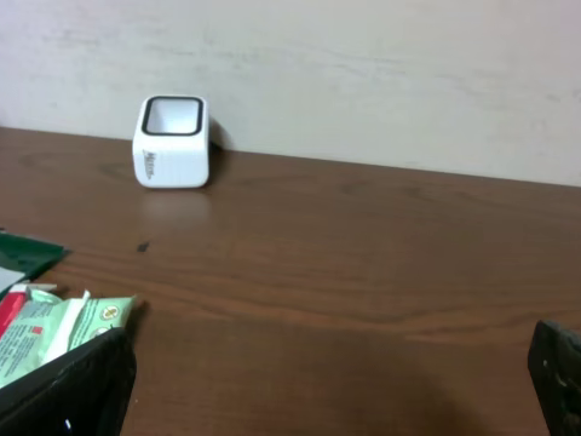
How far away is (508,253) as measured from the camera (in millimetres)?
417

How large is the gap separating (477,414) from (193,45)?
548 millimetres

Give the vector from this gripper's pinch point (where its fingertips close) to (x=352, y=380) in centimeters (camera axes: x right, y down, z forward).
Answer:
(3.7, 8.2, 18.3)

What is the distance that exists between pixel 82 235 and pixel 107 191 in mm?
94

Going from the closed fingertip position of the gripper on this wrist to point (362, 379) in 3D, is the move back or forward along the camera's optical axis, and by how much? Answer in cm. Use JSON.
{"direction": "forward", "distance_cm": 18.4}

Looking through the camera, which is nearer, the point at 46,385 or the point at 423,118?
the point at 46,385

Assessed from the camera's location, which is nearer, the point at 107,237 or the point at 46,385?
the point at 46,385

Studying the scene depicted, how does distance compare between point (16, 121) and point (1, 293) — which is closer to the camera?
point (1, 293)

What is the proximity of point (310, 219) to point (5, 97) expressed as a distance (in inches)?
21.07

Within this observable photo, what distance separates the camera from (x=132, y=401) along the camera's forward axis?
26.4cm

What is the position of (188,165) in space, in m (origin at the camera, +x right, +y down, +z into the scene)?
(-0.124, -0.064, 0.493)

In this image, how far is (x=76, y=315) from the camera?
11.39 inches

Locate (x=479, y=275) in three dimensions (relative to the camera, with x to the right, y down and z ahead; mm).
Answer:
(192, 58, 382)

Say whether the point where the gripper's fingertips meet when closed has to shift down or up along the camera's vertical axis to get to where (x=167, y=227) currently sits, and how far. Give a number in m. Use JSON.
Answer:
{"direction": "up", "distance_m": 0.025}

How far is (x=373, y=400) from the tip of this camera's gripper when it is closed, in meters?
0.199

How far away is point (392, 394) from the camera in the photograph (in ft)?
0.883

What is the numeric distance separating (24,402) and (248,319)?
26.5cm

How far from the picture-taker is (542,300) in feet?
1.156

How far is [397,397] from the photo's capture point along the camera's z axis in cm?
26.7

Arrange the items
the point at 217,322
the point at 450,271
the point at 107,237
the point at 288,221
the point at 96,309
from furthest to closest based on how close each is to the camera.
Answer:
the point at 288,221
the point at 107,237
the point at 450,271
the point at 217,322
the point at 96,309

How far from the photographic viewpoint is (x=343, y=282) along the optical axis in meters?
0.367

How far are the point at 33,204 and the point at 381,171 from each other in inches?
17.63

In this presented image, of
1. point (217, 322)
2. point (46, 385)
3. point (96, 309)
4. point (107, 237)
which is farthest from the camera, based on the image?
point (107, 237)

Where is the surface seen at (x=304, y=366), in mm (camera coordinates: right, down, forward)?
(11, 109, 288)

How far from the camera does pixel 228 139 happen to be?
624 mm

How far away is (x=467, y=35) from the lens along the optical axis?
0.495 m

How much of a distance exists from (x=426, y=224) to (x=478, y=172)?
19.6cm
